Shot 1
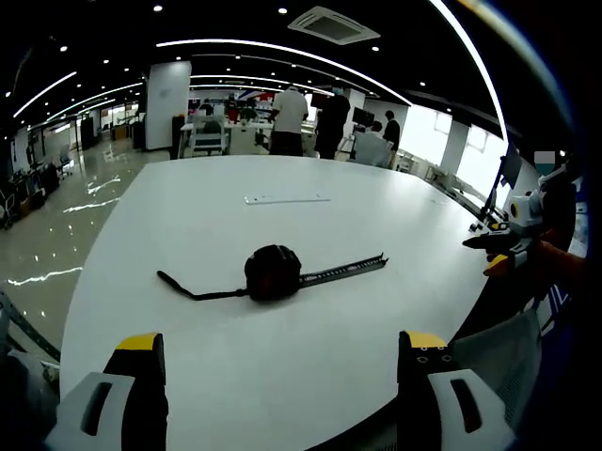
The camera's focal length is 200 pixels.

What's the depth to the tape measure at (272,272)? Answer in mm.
285 mm
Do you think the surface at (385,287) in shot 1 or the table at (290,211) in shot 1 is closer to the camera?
the surface at (385,287) in shot 1
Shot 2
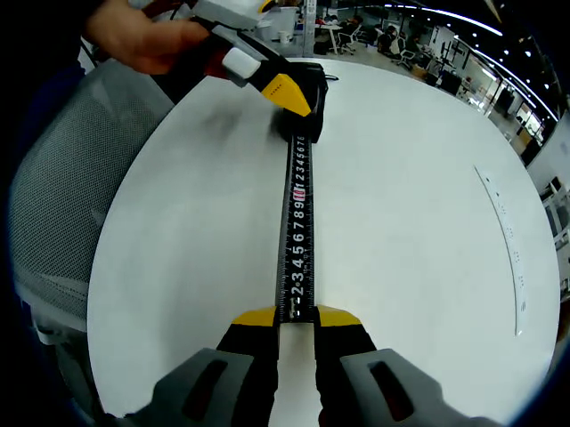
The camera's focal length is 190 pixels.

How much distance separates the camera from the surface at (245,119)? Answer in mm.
238 mm
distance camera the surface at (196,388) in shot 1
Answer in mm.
174 mm
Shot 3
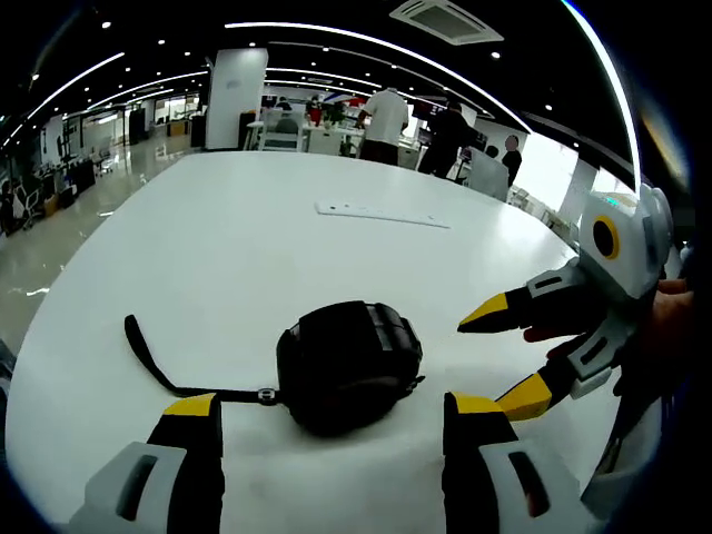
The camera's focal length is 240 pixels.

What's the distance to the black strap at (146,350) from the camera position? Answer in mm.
142 mm
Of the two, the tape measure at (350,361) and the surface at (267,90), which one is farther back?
the surface at (267,90)
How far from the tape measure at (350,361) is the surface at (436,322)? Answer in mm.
169 mm
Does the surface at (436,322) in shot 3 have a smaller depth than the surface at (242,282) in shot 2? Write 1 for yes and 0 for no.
0
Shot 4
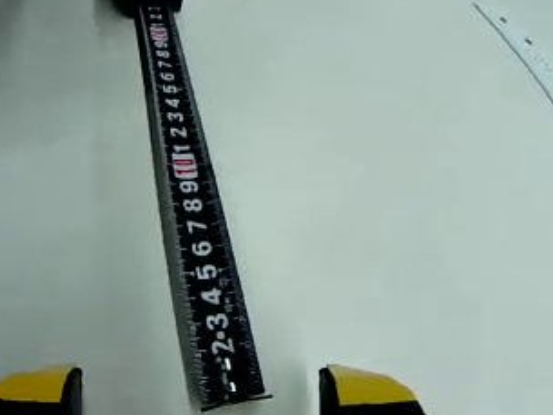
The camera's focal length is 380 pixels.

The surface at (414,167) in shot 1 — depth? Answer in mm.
5029 mm
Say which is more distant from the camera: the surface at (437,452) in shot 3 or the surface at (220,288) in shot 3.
the surface at (220,288) in shot 3
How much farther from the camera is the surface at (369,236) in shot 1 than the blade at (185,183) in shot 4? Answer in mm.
363 mm
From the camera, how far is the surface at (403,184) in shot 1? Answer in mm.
1136 mm
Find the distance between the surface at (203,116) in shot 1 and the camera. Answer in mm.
2307 mm
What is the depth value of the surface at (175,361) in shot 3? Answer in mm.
149 mm
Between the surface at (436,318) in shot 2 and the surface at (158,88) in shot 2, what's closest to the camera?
the surface at (436,318) in shot 2
